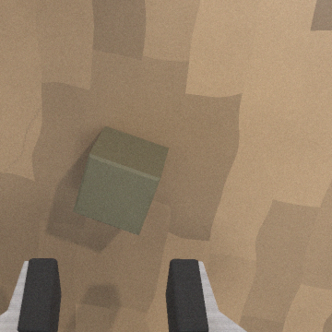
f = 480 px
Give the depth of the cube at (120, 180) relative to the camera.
Its depth is about 5.4 inches.

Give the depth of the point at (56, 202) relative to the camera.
Its depth is about 6.7 inches.

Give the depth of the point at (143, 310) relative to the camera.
Its depth is about 7.4 inches.

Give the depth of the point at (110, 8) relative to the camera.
Its depth is about 5.3 inches.

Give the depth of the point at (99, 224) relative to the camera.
Its depth is about 6.8 inches.

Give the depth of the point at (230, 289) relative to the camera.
Its depth is about 7.0 inches.

